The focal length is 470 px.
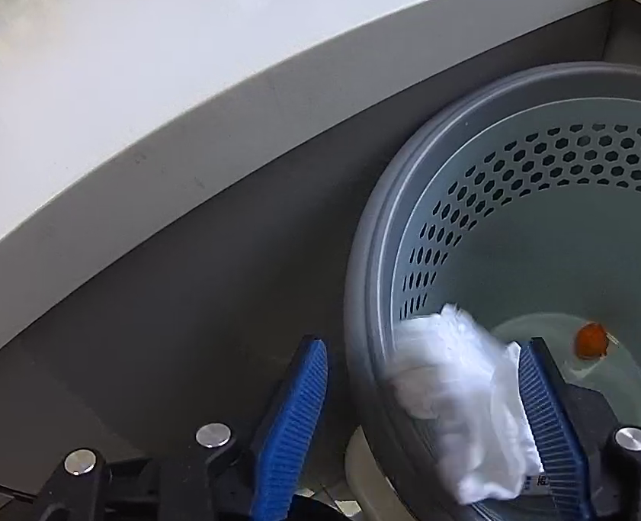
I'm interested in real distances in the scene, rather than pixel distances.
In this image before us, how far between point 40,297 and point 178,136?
77 millimetres

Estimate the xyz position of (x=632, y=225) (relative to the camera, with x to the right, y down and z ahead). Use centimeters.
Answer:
(21.7, -2.3, 27.5)

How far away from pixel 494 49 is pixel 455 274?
141 millimetres

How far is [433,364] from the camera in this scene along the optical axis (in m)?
0.142

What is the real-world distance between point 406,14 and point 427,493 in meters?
0.160

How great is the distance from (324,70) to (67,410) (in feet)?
0.612

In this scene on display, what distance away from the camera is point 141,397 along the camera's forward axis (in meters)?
0.216

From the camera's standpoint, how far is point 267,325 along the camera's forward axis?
239 millimetres

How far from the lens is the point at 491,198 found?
0.848 ft

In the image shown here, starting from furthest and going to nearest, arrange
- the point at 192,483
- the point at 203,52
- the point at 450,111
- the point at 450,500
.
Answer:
the point at 450,111 > the point at 203,52 > the point at 450,500 > the point at 192,483

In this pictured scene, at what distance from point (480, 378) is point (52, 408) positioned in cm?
18.6

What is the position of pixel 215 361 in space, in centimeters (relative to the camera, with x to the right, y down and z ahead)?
(-5.5, 5.1, 23.2)

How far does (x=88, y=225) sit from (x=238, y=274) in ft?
0.254

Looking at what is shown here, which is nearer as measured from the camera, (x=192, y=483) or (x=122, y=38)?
(x=192, y=483)

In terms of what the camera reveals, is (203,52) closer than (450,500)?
No

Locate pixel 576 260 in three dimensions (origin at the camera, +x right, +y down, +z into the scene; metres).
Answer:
(0.196, 0.002, 0.322)

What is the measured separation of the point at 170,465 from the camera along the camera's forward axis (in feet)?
0.242

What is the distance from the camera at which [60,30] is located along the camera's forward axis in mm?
202

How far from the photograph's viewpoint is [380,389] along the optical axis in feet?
0.490

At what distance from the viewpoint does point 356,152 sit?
0.196m

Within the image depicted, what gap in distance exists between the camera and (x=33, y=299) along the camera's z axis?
5.68 inches

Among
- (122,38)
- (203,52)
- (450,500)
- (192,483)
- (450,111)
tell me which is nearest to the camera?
(192,483)
